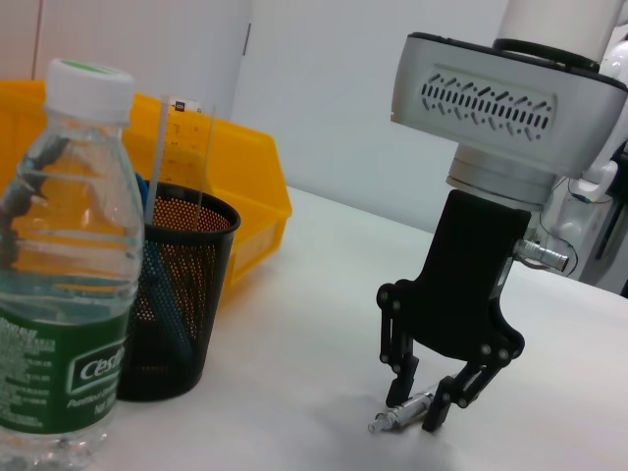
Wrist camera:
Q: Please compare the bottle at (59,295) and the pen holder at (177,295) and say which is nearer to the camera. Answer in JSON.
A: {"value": "bottle"}
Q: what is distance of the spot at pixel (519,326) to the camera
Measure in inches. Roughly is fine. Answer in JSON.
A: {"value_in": 23}
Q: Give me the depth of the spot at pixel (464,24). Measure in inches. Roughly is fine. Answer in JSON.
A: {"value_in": 30}
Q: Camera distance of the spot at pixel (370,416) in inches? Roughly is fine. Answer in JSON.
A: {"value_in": 15}
